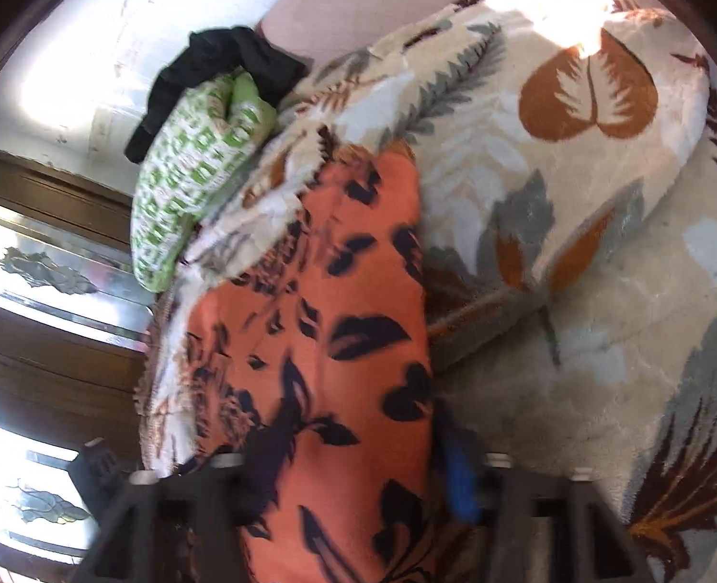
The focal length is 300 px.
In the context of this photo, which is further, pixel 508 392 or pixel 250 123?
pixel 250 123

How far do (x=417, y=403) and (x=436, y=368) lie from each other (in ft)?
0.16

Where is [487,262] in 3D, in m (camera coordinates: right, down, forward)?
(0.069, -0.017, 0.147)

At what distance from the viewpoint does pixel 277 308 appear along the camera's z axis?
0.17 m

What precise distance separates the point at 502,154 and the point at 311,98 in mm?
364

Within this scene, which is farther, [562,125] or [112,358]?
[112,358]

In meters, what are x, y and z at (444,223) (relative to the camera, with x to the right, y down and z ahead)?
(0.053, -0.043, 0.175)

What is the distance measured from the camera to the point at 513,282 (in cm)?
12.7

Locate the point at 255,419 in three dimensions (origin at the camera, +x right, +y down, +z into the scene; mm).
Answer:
(-59, 71, 148)

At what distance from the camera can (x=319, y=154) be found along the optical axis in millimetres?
312

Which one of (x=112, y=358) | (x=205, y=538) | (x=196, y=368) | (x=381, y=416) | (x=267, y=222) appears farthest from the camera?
(x=112, y=358)

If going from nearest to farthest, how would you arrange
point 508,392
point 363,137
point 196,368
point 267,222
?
point 508,392 → point 196,368 → point 363,137 → point 267,222

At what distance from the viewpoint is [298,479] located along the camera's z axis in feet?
0.32

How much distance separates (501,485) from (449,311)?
100 millimetres

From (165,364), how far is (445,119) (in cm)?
63.5

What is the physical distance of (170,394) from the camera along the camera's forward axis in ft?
1.39

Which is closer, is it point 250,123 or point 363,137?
point 363,137

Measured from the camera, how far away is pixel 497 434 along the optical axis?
0.11 m

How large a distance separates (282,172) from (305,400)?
0.32 m

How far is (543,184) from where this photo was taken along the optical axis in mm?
136

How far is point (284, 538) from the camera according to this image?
95 mm

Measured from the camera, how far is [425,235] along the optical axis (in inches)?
7.19

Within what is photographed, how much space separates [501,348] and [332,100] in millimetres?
381
